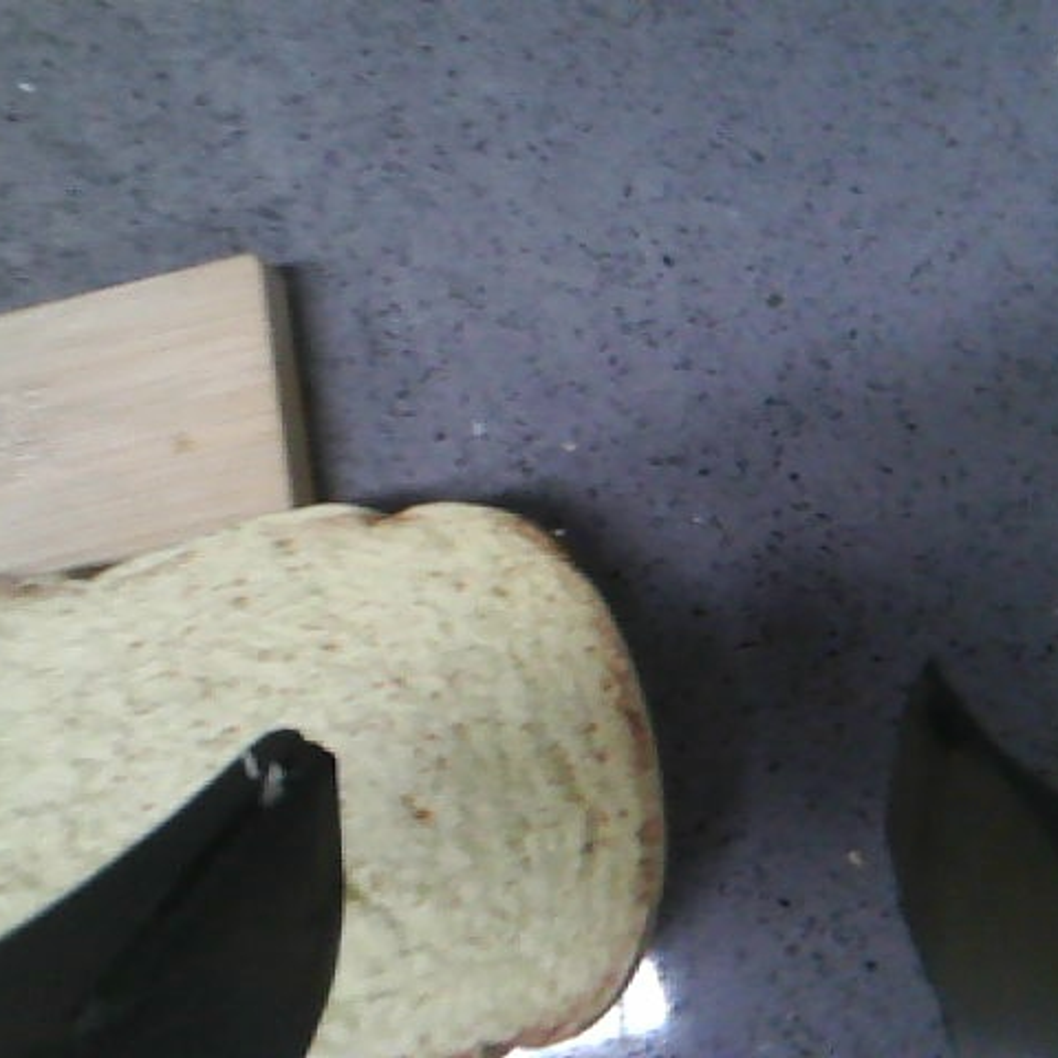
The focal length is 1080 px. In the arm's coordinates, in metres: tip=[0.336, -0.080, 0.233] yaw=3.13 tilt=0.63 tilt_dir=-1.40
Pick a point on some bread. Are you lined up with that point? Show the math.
Bread: at (439, 706)
Going straight down, the gripper lands at: (685, 799)
Offset right in the image ~ -0.045 m
Offset up in the image ~ 0.018 m
Image right, in the arm's axes = (cos(yaw), sin(yaw)) = (cos(3.13), sin(3.13)) = (-1.000, 0.012)
Image up, in the arm's axes = (-sin(yaw), cos(yaw)) = (-0.012, -1.000)
Move = offset right * image right + offset up * image up = -0.045 * (-1.000, 0.012) + 0.018 * (-0.012, -1.000) = (0.045, -0.019) m
Goal = tip + move = (0.336, -0.080) + (0.045, -0.019) = (0.381, -0.099) m
Distance to move = sqrt(0.045**2 + (-0.019)**2) = 0.049 m
Lined up (within 0.02 m)? 0.049 >= 0.02, so no
